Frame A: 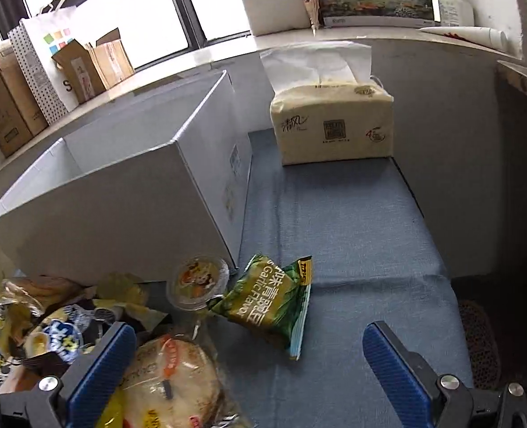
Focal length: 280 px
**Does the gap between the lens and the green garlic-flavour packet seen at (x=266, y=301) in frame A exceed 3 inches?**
Yes

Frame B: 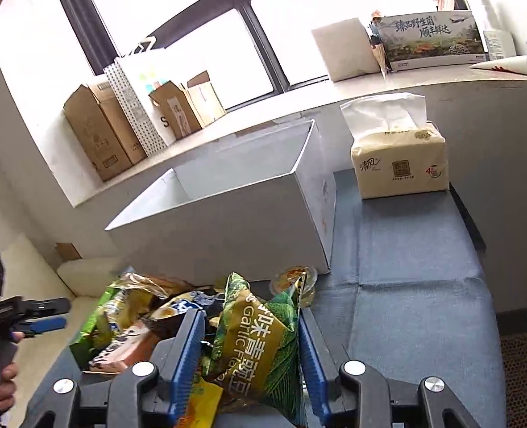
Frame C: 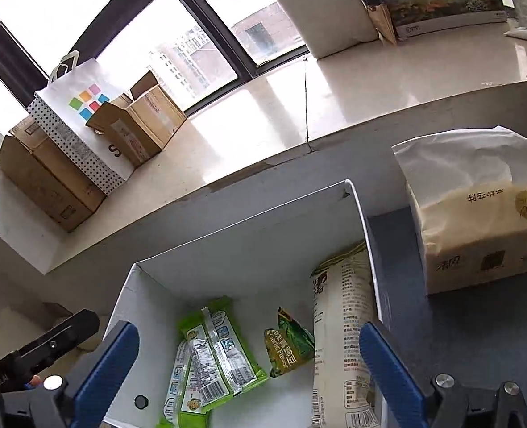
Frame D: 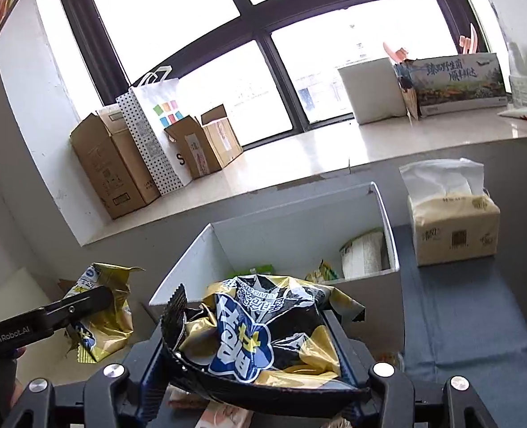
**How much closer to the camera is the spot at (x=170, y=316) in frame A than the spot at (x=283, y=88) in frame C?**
11.7 inches

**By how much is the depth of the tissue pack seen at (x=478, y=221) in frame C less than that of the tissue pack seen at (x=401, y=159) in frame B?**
6.2 inches

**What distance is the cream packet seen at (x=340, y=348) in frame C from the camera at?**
7.5 inches

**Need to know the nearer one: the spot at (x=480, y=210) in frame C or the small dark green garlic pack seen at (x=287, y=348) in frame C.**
The spot at (x=480, y=210) in frame C

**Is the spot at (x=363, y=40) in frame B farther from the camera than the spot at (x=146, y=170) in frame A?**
Yes

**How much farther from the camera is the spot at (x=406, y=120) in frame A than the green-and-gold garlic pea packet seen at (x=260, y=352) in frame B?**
11.6 inches

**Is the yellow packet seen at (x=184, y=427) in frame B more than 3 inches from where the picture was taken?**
Yes

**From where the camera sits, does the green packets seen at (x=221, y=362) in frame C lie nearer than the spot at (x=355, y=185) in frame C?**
Yes

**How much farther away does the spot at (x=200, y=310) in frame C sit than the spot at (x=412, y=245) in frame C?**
2.6 inches

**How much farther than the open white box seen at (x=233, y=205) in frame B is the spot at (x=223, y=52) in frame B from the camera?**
27.9 inches

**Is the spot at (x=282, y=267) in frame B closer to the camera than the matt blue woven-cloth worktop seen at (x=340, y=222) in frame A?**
No

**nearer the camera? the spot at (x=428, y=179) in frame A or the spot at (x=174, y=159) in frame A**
The spot at (x=174, y=159) in frame A

